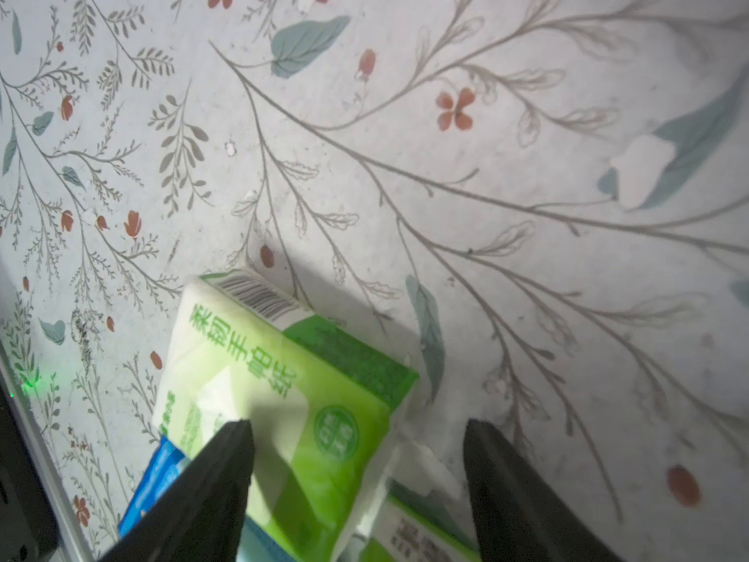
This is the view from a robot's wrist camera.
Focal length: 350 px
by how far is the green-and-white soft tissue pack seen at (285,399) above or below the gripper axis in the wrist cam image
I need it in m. Up by 0.012 m
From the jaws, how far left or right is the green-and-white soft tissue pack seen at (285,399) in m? Left by 0.020 m
